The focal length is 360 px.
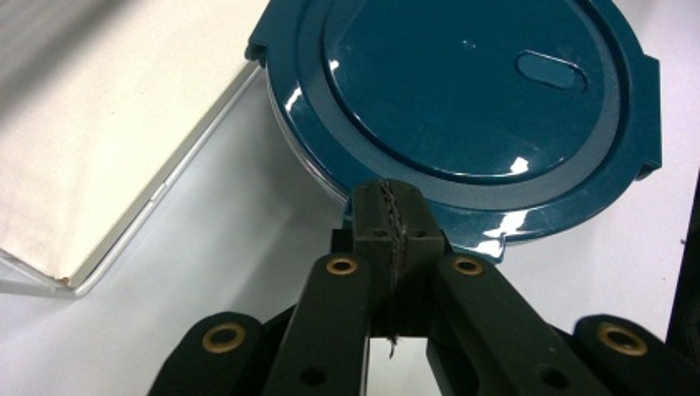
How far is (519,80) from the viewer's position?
142mm

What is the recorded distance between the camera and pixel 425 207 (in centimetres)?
9.0

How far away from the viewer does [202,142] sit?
18.3 cm

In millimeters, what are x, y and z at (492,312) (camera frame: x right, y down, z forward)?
(25, 20, 61)

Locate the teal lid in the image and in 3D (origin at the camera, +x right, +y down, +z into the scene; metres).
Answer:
[461, 99], at (0.042, -0.037, 0.135)

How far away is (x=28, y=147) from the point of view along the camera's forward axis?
0.529 ft

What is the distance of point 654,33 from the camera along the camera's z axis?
0.783ft

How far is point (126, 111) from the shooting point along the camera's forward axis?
0.565ft

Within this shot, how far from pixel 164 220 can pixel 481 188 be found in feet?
0.466

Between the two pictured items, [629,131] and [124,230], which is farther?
[124,230]

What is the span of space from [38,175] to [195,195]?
65 millimetres

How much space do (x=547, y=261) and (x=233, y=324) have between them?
0.166m

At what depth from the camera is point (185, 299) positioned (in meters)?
0.158

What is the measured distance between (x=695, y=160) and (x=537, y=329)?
229 millimetres

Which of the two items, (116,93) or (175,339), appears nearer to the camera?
(175,339)

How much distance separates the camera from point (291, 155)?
18.6 cm

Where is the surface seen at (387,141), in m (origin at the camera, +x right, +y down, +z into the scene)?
(0.013, -0.020, 0.124)

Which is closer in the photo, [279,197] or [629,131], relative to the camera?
[629,131]
